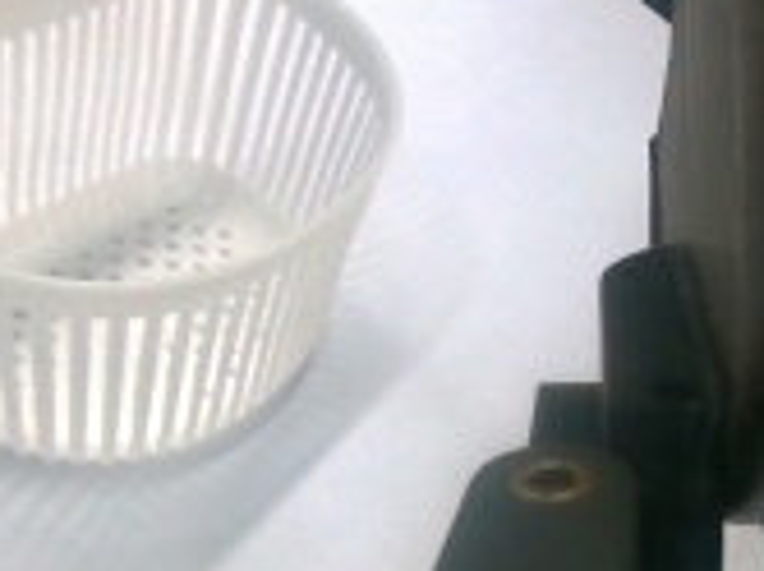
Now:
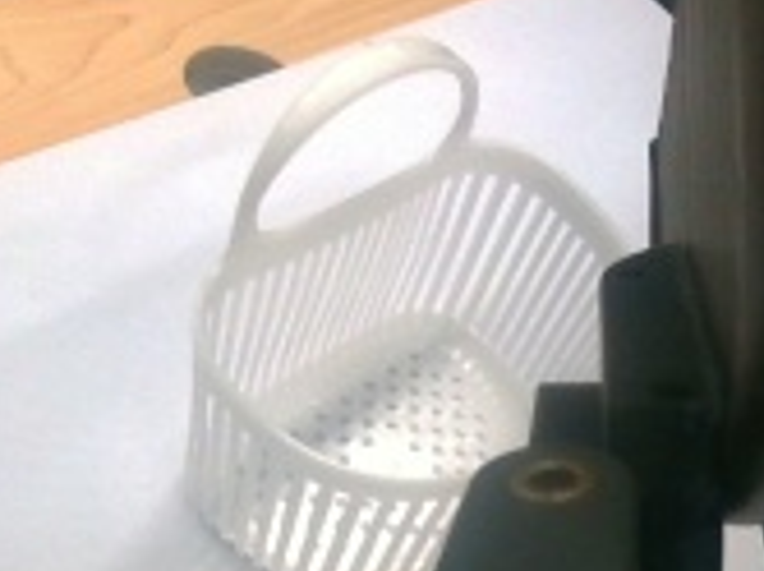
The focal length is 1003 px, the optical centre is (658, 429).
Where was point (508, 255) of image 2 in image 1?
[262, 79]
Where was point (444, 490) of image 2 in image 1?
[146, 303]
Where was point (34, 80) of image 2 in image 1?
out of view
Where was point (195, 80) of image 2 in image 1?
out of view
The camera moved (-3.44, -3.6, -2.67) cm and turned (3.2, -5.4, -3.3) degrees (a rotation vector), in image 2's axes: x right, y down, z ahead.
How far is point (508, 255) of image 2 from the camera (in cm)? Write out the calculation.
Same point in image 1: (262, 79)
Lens distortion: small
Without the rotation = (262, 79) rotated by (-3.2, 5.4, 3.3) degrees = (392, 132)
Disparity in y = 132 - 255 = -123 px
Pixels from centre = 132 - 429 = -297 px
Depth = (focal length * move down - pixels from centre * move ahead) / disparity = (1003 * (-3.6) - (-297) * (-2.67)) / (-123) = (-3610.8 - 792.99) / (-123) = -4403.79 / (-123) = 35.8 cm
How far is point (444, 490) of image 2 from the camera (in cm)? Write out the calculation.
Same point in image 1: (146, 303)
Lens distortion: small
Without the rotation = (146, 303) rotated by (-3.2, 5.4, 3.3) degrees = (269, 338)
Disparity in x = 269 - 444 = -175 px
Pixels from centre = 269 - 658 = -389 px
Depth = (focal length * move right - pixels from centre * move ahead) / disparity = (1003 * (-3.44) - (-389) * (-2.67)) / (-175) = (-3450.32 - 1038.63) / (-175) = -4488.95 / (-175) = 25.7 cm
